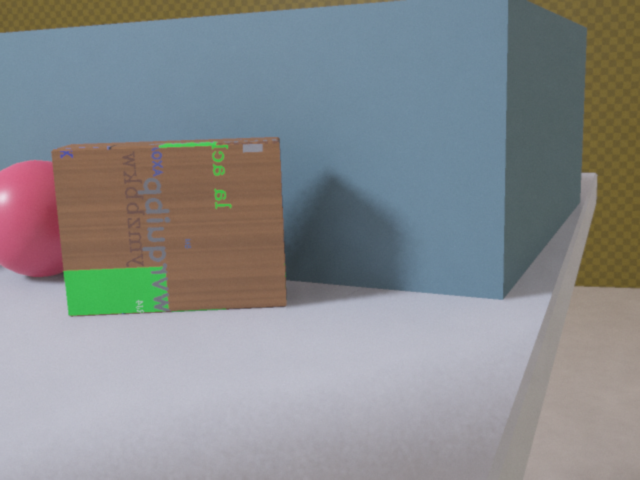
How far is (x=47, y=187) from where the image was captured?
1.137 feet

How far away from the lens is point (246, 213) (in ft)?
0.975

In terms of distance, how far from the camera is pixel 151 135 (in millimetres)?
365

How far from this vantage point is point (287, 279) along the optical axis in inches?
13.71

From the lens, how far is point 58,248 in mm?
350

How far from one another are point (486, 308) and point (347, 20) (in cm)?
13.0

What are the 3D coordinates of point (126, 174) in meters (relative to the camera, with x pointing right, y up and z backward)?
(-0.075, 0.025, -0.292)

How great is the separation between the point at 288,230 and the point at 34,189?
0.118 meters

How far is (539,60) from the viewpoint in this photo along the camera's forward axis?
1.152 ft

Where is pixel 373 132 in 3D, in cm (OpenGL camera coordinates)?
(2.2, 4.5, -31.6)

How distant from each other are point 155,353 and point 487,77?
0.162 metres

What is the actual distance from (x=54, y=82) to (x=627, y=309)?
132.29 inches

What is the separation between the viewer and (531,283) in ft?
1.081

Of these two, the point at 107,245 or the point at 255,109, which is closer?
the point at 107,245

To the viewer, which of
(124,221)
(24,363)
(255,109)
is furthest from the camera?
(255,109)

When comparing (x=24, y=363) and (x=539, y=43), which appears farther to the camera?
(x=539, y=43)

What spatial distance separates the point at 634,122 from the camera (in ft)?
11.595
